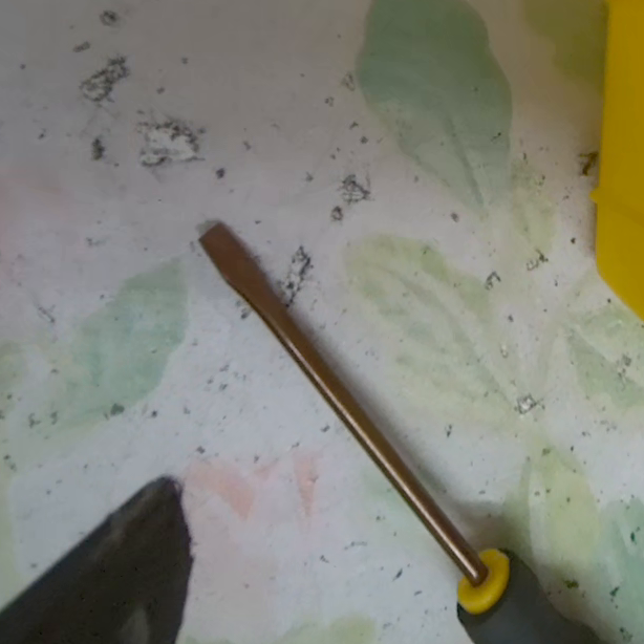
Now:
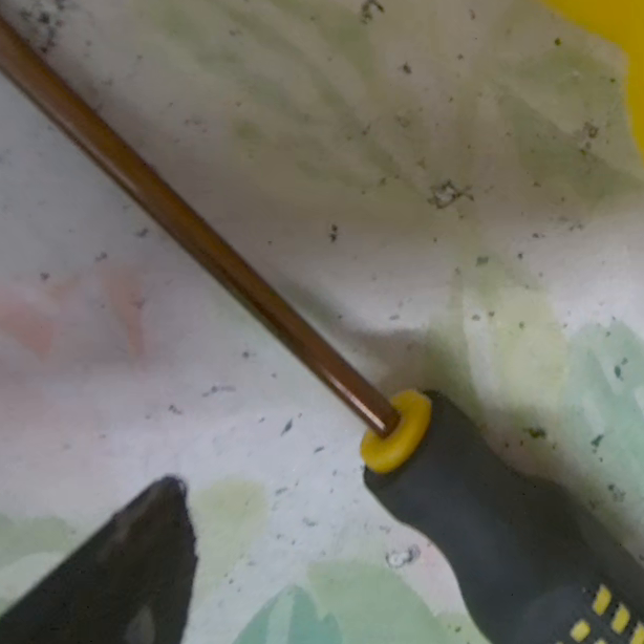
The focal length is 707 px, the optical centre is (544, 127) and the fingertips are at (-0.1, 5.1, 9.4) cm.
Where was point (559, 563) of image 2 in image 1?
out of view
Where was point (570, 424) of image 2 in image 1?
[595, 577]
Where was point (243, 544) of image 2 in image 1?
out of view
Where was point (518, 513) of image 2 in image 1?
out of view
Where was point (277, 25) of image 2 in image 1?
[433, 290]
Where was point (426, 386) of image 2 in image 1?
[502, 546]
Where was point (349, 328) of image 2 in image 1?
[451, 500]
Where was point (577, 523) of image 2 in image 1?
out of view
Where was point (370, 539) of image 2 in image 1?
out of view
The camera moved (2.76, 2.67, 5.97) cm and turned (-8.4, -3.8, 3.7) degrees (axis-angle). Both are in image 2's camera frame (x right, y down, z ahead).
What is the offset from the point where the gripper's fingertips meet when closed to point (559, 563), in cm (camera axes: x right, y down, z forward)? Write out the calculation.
Same point in image 1: out of view, so can't triangulate
Depth ≈ 12.0 cm
Right of the camera ≈ 0.3 cm
Down from the camera ≈ 6.9 cm
Offset = (right, down, depth) - fingertips = (0.3, 6.9, 12.0) - (-0.1, 5.1, 9.4) = (0.4, 1.8, 2.6) cm
Between the fingers? no
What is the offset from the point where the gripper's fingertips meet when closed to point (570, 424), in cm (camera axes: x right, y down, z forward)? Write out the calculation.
Same point in image 1: (595, 577)
Lens distortion: small
With the camera's turn undone = (595, 577) rotated by (8.4, 3.8, -3.7) degrees = (661, 441)
Shift in x = 661 - 570 = 91 px
Pixels from centre = 661 - 544 = 117 px
Depth = (focal length · move right - pixels from centre · move ahead) / shift = (707 · 2.76 - 117 · 5.97) / 91 = (1951.32 - 698.49) / 91 = 1252.83 / 91 = 13.8 cm
Right of the camera ≈ 0.5 cm
Down from the camera ≈ 5.4 cm
Offset = (right, down, depth) - fingertips = (0.5, 5.4, 13.8) - (-0.1, 5.1, 9.4) = (0.6, 0.3, 4.4) cm
Between the fingers? no
